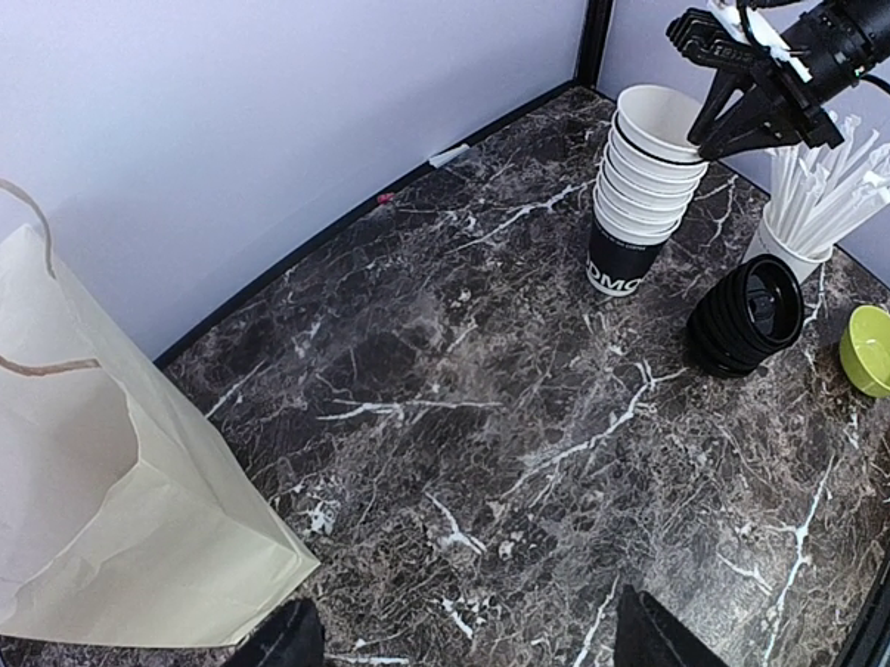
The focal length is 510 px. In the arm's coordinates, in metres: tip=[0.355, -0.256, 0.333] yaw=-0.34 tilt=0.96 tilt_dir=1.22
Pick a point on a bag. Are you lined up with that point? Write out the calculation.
Bag: pixel (139, 539)
Where the gripper would land if lowered straight down: (462, 629)
Error right in the image ≈ -0.139 m
Error up in the image ≈ 0.024 m
Image right, in the arm's axes = (cos(yaw), sin(yaw)) = (cos(-0.34), sin(-0.34)) = (0.943, -0.333)
Image up, in the arm's axes = (-sin(yaw), cos(yaw)) = (0.333, 0.943)
Move = error right · image right + error up · image up = -0.139 · (0.943, -0.333) + 0.024 · (0.333, 0.943) = (-0.123, 0.069) m
Target = tip + move = (0.355, -0.256) + (-0.123, 0.069) = (0.232, -0.187) m
Length of the move = √((-0.123)² + 0.069²) = 0.141 m
Lined up (within 0.02 m)? 0.141 ≥ 0.02, so no
